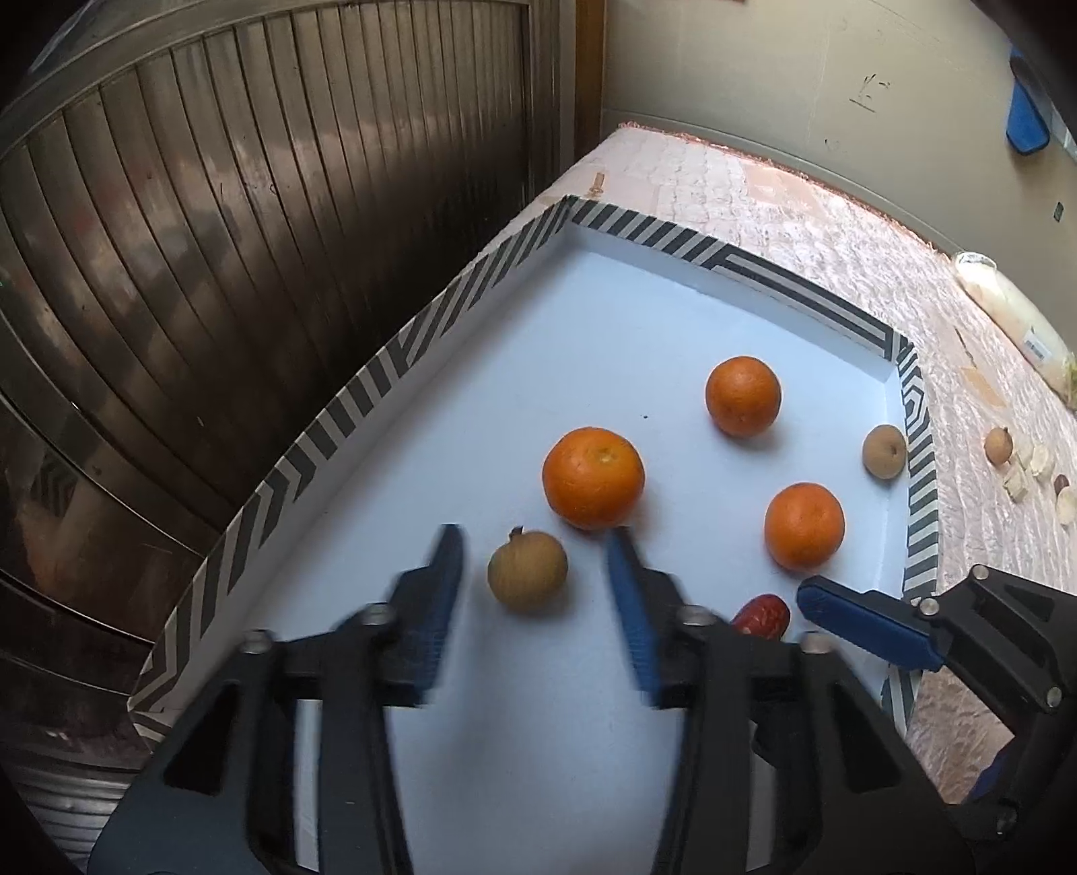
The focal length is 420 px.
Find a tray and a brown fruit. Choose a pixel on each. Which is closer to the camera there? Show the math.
Tray: pixel (741, 263), depth ~ 19.1 cm
Brown fruit: pixel (527, 571), depth ~ 11.5 cm
Depths: 11.5 < 19.1
Closer: brown fruit
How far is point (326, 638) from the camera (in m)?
0.071
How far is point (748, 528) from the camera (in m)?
0.141
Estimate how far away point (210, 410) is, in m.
0.196
